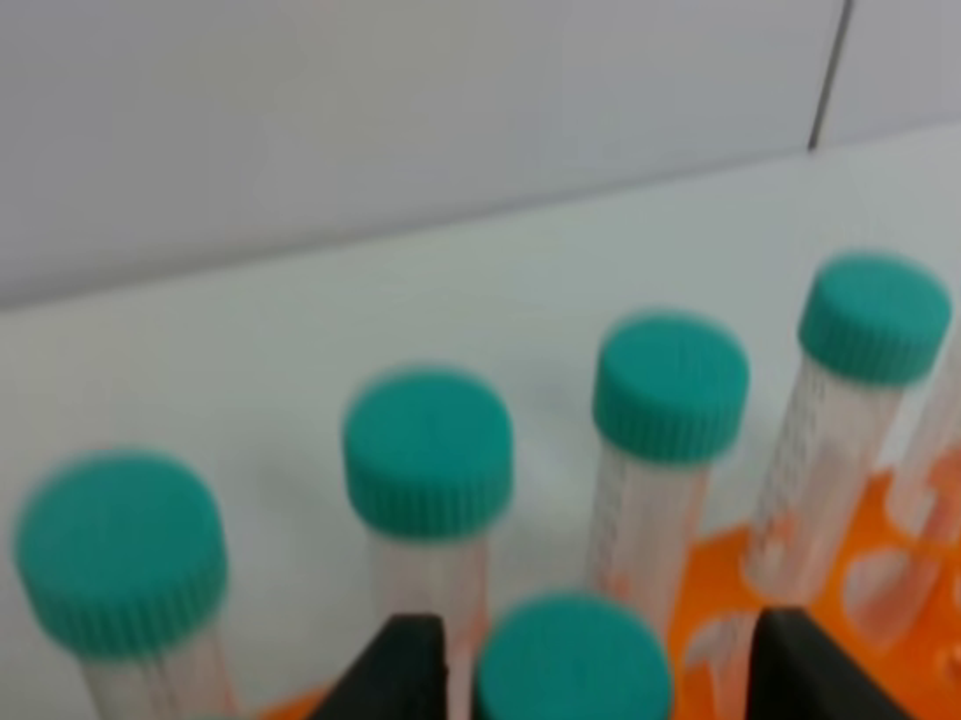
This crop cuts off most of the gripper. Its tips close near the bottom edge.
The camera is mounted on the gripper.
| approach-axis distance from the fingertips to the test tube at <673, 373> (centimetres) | 3.5 |
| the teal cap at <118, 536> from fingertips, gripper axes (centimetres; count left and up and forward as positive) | [5.4, 1.8, 0.4] |
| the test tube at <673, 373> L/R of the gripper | right |
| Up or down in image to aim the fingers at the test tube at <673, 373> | up |
